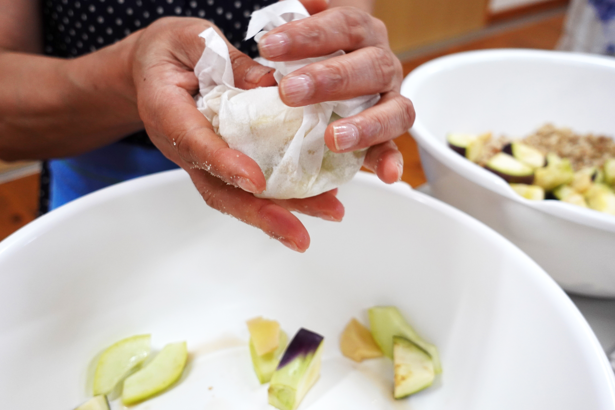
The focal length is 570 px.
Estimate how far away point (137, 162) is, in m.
0.473
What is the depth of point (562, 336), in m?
0.302
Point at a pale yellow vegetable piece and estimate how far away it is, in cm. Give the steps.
Position in the image: (156, 374)
Opposite edges: (123, 402), (187, 348)
Size in pixels = √((187 - 123)² + (402 - 348)²) = 84 px
True size ≈ 5.4 cm
Distance = focal length · true size / size in pixels = 570 · 5.4 / 84 = 36.6 cm
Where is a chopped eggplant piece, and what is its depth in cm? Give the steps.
Position in the image: (397, 327)
Opposite edges: (369, 313), (441, 369)
Size in pixels = √((441 - 369)² + (369 - 313)²) = 91 px
True size ≈ 6.2 cm
Distance = focal length · true size / size in pixels = 570 · 6.2 / 91 = 38.8 cm
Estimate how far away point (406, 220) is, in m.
0.384
